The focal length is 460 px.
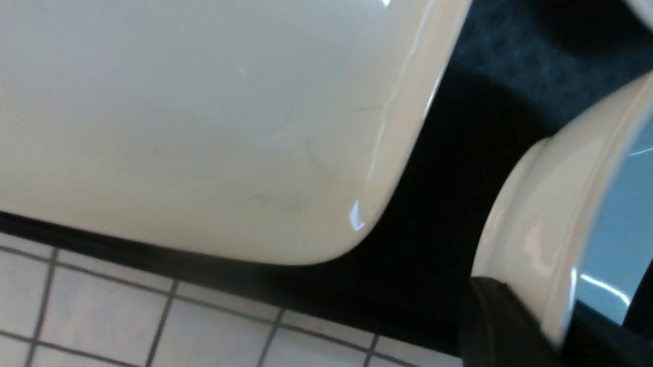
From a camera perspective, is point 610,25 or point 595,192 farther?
point 610,25

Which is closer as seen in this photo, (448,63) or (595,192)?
(595,192)

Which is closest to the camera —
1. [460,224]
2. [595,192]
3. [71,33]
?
[595,192]

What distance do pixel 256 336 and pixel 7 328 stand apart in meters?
0.106

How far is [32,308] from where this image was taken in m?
0.199

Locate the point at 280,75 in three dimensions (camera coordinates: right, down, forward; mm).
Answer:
(-21, -45, 178)

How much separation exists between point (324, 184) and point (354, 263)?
0.135 ft

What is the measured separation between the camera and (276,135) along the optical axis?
18.4cm

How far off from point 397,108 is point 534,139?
0.219ft

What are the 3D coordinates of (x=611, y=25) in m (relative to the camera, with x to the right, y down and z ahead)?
(0.116, -0.070, 0.194)

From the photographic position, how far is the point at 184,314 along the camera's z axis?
8.18 inches

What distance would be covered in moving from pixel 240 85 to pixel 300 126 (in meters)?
0.028

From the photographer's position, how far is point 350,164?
0.612ft

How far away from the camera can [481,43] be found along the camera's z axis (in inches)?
7.40

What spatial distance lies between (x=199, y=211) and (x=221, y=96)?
0.152 ft

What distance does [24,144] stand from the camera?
171 millimetres

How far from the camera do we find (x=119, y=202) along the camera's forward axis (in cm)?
18.0

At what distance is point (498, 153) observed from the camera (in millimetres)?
202

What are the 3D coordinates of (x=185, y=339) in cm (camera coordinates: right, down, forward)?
(-6.8, 6.7, 21.1)

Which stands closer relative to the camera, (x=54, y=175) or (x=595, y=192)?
(x=595, y=192)

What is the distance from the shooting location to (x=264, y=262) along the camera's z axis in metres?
0.191

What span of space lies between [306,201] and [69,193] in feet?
0.295

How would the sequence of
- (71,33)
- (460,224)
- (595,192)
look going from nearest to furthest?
1. (595,192)
2. (71,33)
3. (460,224)
